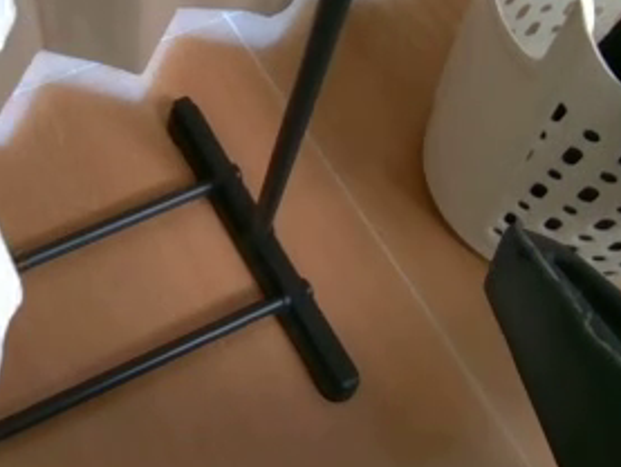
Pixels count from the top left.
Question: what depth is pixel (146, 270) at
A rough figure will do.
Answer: Roughly 84 centimeters from the viewpoint.

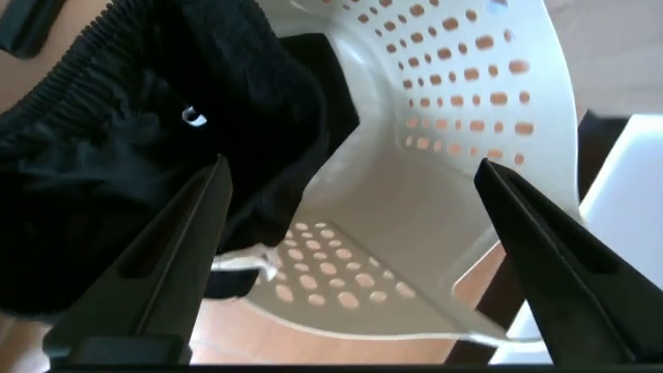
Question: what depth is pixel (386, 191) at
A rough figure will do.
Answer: Roughly 50 centimeters from the viewpoint.

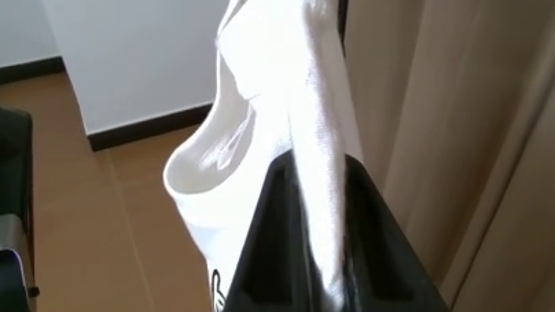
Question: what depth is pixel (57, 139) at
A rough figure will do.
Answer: Roughly 208 centimeters from the viewpoint.

